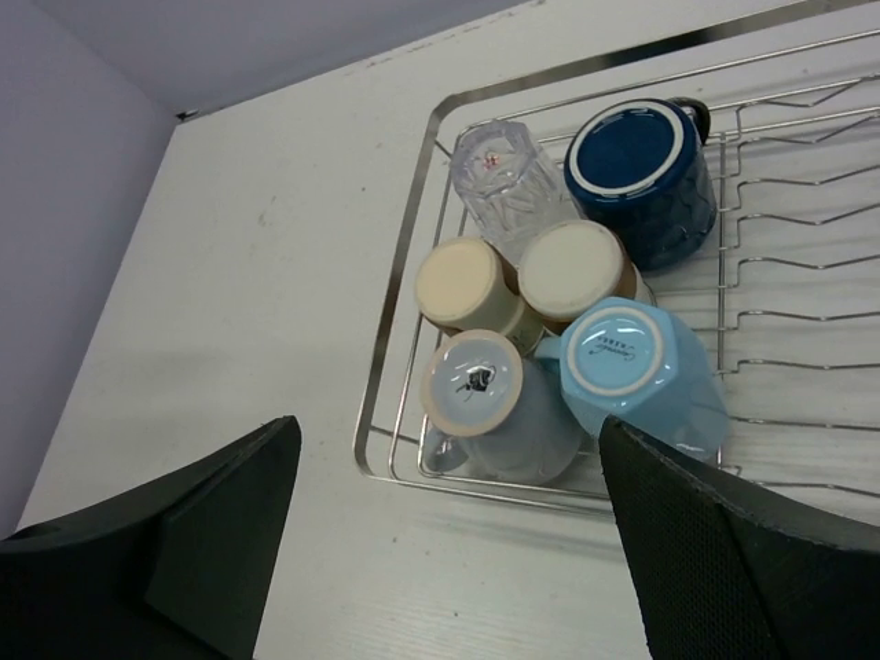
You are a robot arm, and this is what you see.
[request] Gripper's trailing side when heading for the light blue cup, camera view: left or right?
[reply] left
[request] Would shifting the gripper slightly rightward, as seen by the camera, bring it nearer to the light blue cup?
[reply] yes
